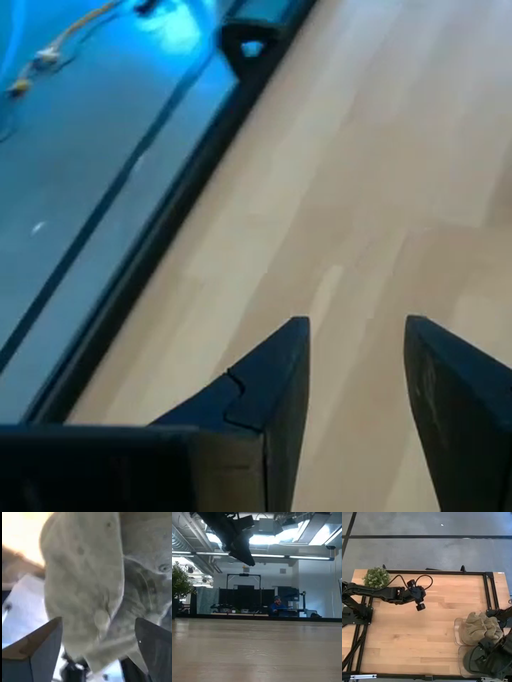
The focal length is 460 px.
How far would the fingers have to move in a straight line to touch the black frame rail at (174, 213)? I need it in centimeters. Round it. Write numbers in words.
thirty-two centimetres
